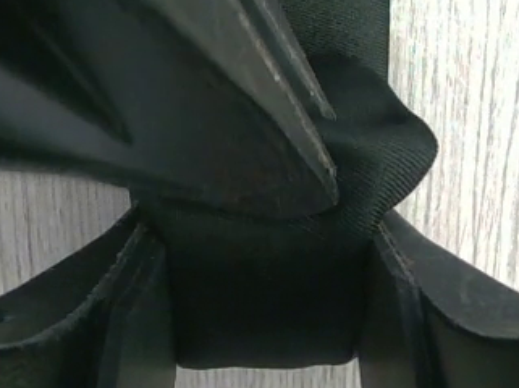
**Question:** Give me the fingertip distance to the fabric near x=267, y=293. Answer in mm.
**Answer:** The gap between the jaw tips and the fabric near x=267, y=293 is about 31 millimetres.

